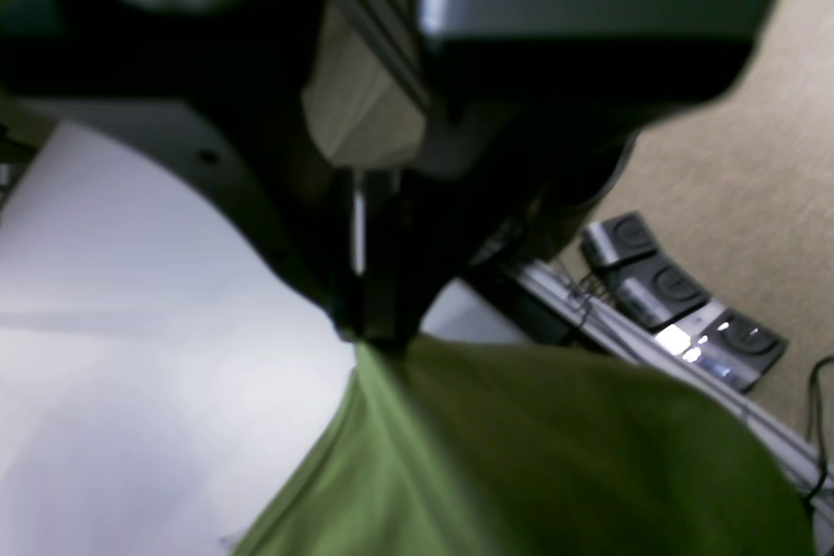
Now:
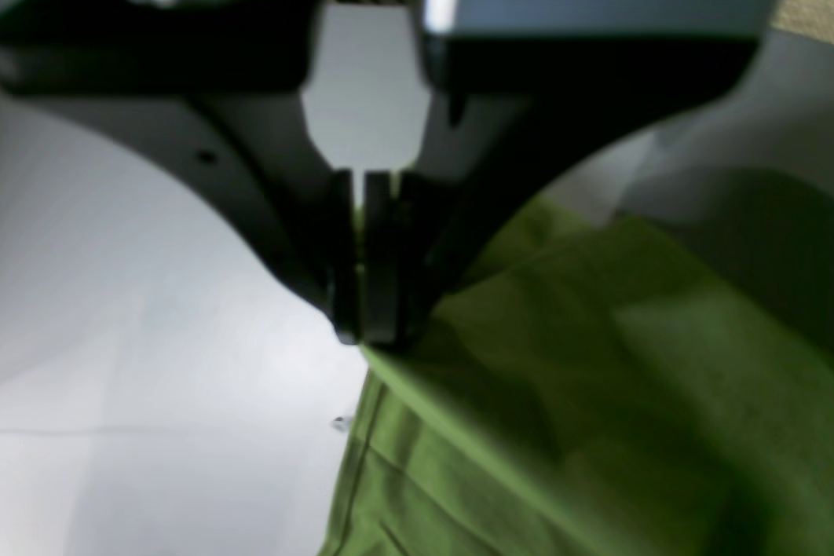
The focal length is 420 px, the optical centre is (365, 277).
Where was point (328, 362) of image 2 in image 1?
[228, 465]
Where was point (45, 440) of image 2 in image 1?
[10, 396]
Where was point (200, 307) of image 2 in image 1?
[165, 358]
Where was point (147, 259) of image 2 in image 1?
[148, 293]
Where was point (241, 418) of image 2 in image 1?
[150, 472]
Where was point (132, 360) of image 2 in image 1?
[100, 370]
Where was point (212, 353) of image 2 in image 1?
[155, 403]
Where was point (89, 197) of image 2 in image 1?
[133, 215]
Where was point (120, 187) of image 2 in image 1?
[157, 222]
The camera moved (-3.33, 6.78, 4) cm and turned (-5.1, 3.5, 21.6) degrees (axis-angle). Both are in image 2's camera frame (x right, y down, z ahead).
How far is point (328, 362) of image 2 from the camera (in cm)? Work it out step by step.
Match in image 1: (228, 465)
Lens distortion: small
Without the rotation = (228, 465) rotated by (5.1, -3.5, -21.6) degrees = (277, 466)
Shift in y = 466 − 362 = 104 px
Pixels from centre = 466 − 277 = 189 px
Depth = (focal length × move down − pixels from centre × move ahead) / shift = (420 × 6.78 − 189 × 4) / 104 = (2847.6 − 756) / 104 = 2091.6 / 104 = 20.1 cm
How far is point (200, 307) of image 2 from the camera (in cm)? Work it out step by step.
Match in image 1: (165, 358)
Lens distortion: small
Without the rotation = (165, 358) rotated by (5.1, -3.5, -21.6) degrees = (176, 395)
Shift in y = 395 − 307 = 88 px
Pixels from centre = 395 − 277 = 118 px
Depth = (focal length × move down − pixels from centre × move ahead) / shift = (420 × 6.78 − 118 × 4) / 88 = (2847.6 − 472) / 88 = 2375.6 / 88 = 27.0 cm
